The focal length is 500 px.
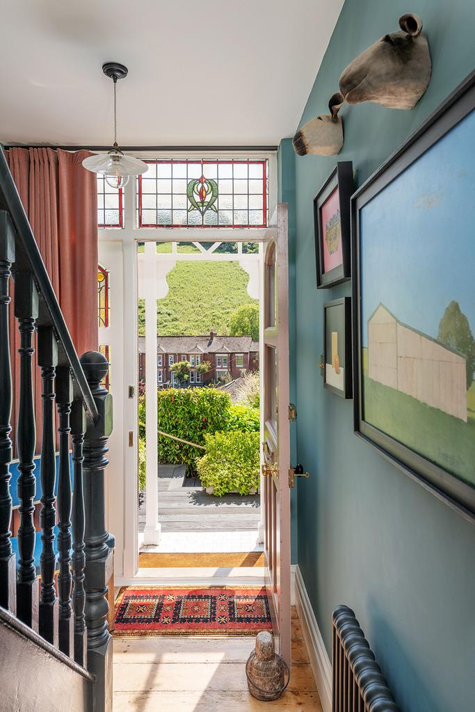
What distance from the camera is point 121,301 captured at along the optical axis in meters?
2.98

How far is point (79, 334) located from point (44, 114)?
1.14m

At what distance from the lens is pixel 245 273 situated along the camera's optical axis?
300 inches

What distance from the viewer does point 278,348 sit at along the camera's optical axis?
6.75 feet

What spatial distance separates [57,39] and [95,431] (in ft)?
4.99

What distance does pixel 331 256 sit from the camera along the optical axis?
1.74m

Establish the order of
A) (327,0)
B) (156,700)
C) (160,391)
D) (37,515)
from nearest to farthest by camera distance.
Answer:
(327,0), (156,700), (37,515), (160,391)

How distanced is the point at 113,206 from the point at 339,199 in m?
1.87

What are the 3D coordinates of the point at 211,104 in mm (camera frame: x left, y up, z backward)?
(127, 1237, -2447)

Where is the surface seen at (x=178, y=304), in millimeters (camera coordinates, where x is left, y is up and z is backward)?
(906, 783, -7617)

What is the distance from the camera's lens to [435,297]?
872 millimetres

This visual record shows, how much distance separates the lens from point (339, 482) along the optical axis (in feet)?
5.91

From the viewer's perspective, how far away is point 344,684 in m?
1.31

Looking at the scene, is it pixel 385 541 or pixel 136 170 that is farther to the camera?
pixel 136 170

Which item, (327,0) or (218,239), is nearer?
(327,0)

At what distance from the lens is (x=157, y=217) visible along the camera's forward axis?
3.03 metres

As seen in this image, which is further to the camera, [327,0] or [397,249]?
[327,0]

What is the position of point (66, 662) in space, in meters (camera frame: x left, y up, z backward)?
(0.42, -0.75, -1.22)

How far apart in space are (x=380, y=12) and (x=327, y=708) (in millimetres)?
2274

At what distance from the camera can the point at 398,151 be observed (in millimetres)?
1010

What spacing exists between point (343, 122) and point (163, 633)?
2.43 meters

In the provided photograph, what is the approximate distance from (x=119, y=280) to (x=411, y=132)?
2209 millimetres

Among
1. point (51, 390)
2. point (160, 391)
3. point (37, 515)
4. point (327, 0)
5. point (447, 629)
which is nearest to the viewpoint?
point (447, 629)
